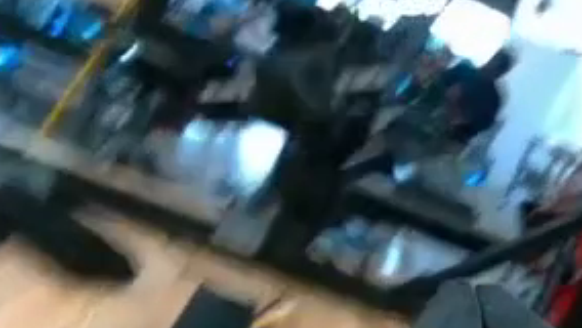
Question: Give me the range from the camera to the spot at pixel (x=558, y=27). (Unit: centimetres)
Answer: roughly 378.1 centimetres

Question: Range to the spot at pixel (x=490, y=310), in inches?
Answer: roughly 3.5 inches

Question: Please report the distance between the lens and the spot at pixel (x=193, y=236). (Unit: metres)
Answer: roughly 0.804 metres

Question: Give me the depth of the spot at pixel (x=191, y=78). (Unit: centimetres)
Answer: roughly 109.3 centimetres

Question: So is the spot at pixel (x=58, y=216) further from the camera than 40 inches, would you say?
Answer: no

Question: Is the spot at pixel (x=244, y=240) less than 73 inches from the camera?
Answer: yes

